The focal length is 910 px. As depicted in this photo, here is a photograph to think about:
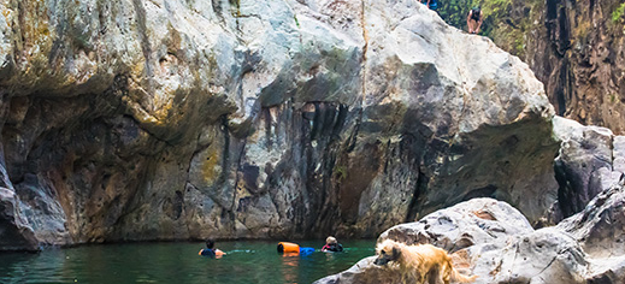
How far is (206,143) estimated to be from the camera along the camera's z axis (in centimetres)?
3235

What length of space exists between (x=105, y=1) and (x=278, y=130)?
32.9 feet

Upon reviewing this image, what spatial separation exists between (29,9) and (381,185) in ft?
61.3

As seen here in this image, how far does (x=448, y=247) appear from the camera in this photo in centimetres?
1482

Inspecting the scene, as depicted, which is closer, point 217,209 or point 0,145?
point 0,145

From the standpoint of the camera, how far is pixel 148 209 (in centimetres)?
3187

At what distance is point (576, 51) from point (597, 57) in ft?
6.83

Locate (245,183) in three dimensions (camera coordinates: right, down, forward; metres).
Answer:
(-2.48, 1.53, 33.53)

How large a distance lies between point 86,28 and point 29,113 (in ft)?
10.3

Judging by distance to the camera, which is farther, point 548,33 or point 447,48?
point 548,33

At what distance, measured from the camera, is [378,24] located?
122ft

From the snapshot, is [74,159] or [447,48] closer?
[74,159]

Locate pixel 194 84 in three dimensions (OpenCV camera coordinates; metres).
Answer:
(-3.86, -1.87, 29.68)

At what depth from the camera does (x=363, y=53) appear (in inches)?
1422

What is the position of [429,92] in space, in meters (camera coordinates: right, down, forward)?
(4.61, -1.98, 36.89)

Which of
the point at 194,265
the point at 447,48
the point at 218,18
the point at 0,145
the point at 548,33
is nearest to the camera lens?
the point at 194,265

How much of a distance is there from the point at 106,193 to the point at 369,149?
11.6m

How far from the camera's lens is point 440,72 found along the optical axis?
37121 millimetres

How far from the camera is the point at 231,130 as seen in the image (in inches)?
1282

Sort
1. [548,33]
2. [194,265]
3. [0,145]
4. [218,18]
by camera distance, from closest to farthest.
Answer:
1. [194,265]
2. [0,145]
3. [218,18]
4. [548,33]

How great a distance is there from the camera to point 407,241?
15.1 metres

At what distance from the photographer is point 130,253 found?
24.6 metres

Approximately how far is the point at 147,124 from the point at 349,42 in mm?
10212
